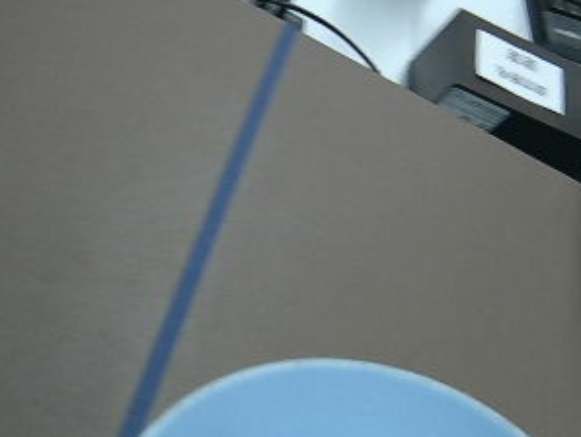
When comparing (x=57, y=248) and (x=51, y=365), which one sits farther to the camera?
(x=57, y=248)

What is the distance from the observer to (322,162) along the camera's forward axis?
52.6 cm

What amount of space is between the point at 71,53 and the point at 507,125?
1.159ft

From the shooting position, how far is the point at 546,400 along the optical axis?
0.516 meters

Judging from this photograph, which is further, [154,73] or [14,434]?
[154,73]

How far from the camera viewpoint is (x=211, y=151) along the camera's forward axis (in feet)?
1.617

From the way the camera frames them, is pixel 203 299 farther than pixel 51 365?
Yes

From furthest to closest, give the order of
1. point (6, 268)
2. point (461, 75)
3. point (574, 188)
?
1. point (461, 75)
2. point (574, 188)
3. point (6, 268)

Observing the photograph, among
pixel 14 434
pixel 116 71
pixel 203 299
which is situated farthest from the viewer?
pixel 116 71

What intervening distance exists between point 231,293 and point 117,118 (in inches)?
4.42

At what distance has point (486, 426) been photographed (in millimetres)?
146

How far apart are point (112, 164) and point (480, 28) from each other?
0.369 meters

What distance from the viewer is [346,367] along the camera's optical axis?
0.485 ft

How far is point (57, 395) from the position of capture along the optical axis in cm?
39.0

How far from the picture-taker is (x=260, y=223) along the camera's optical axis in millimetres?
484

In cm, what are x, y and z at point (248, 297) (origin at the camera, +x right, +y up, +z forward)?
(-2.2, -4.1, 45.9)

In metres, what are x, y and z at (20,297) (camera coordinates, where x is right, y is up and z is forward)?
(-0.123, -0.036, 0.403)

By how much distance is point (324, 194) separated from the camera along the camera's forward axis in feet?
1.690

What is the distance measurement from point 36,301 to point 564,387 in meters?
0.306

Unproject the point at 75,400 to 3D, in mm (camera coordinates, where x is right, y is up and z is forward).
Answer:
(-96, -81, 392)

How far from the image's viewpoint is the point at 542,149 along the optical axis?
2.320ft

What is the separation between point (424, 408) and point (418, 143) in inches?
16.93

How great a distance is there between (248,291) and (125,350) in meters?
0.076
